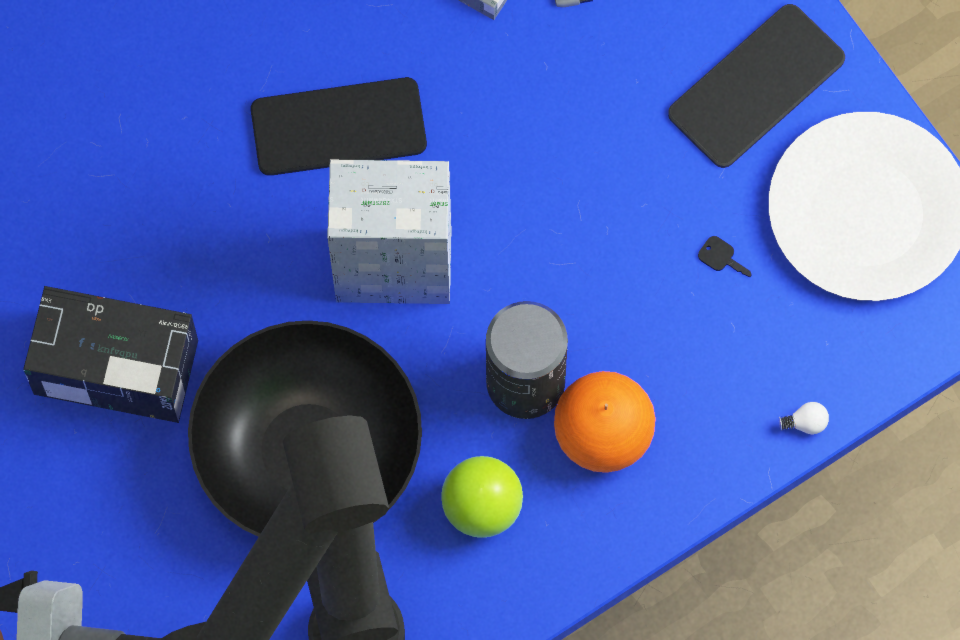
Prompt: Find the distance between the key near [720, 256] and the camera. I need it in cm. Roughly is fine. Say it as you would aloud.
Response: three hundred nine centimetres

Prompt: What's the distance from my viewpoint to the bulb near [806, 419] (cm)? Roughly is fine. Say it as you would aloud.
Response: three hundred two centimetres

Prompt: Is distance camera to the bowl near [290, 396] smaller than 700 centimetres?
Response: yep

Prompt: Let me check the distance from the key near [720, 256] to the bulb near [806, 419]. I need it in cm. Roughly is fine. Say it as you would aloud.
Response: seventeen centimetres

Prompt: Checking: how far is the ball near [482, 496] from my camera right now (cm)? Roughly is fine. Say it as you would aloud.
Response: two hundred ninety-six centimetres

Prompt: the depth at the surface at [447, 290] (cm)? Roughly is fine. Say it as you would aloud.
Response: three hundred five centimetres

